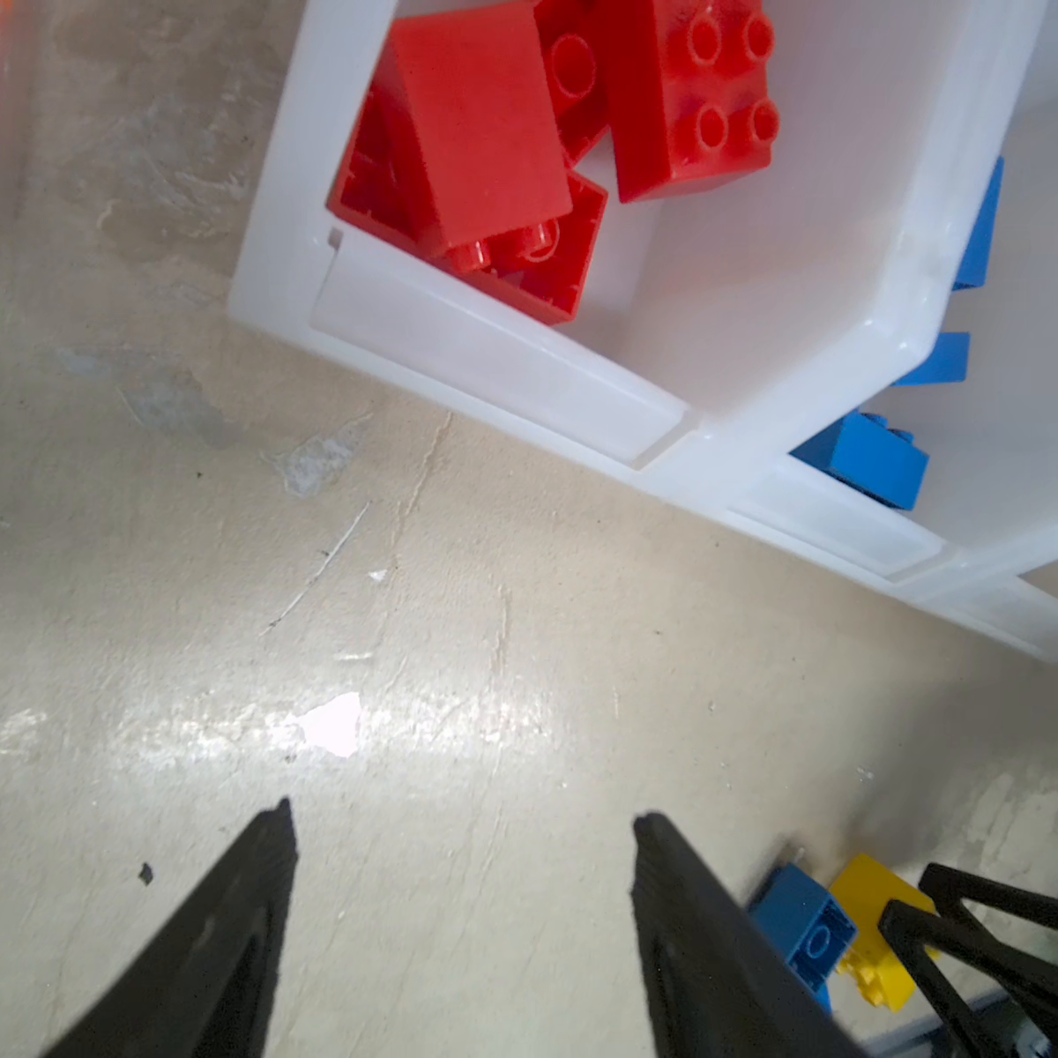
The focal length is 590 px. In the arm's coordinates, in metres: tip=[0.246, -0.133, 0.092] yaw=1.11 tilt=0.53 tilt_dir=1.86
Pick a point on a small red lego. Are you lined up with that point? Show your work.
Small red lego: at (685, 53)
Spot straight below the gripper: (340, 671)
Error right in the image ~ 0.065 m
Error up in the image ~ 0.137 m
Image right, in the arm's axes = (cos(yaw), sin(yaw)) = (cos(1.11), sin(1.11)) = (0.445, 0.896)
Image up, in the arm's axes = (-sin(yaw), cos(yaw)) = (-0.896, 0.445)
Move = error right * image right + error up * image up = 0.065 * (0.445, 0.896) + 0.137 * (-0.896, 0.445) = (-0.094, 0.119) m
Goal = tip + move = (0.246, -0.133) + (-0.094, 0.119) = (0.152, -0.014) m
Distance to move = sqrt((-0.094)**2 + 0.119**2) = 0.152 m
Lined up (within 0.02 m)? 0.152 >= 0.02, so no
